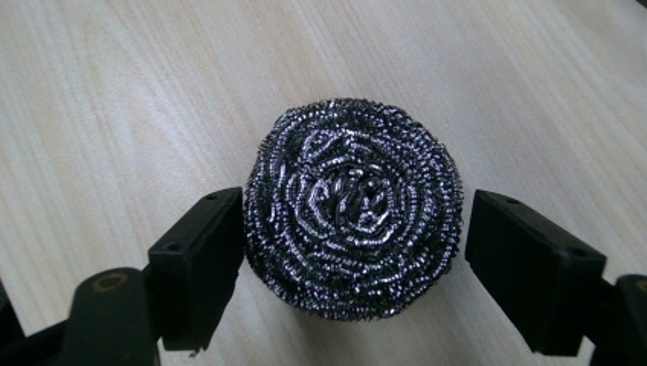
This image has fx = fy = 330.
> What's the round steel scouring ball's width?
about 53 mm
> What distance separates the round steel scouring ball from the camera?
about 78 mm
